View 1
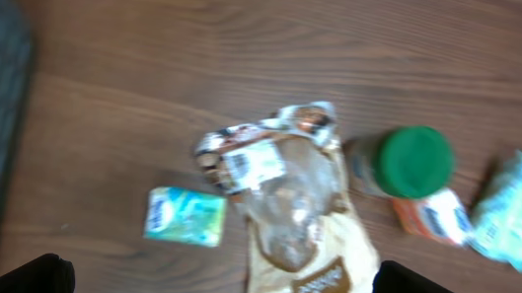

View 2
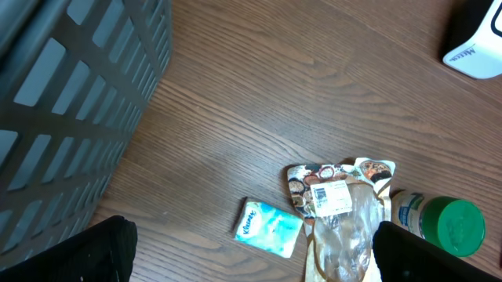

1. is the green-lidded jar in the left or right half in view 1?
right
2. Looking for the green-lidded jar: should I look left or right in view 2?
right
